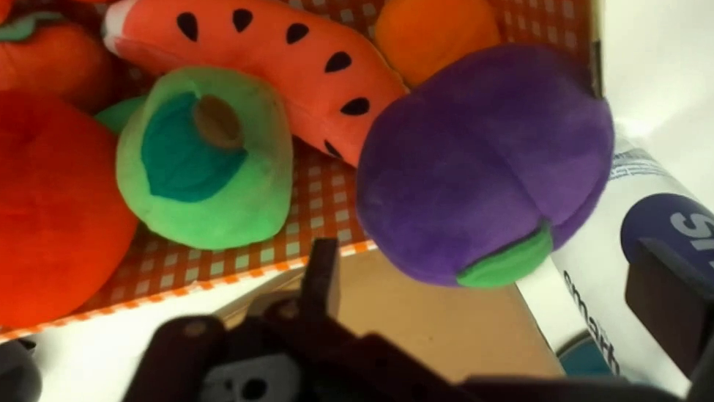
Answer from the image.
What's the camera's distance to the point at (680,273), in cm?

around 13.0 centimetres

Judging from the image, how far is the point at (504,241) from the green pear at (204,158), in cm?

around 8.9 centimetres

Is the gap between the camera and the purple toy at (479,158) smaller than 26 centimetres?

yes

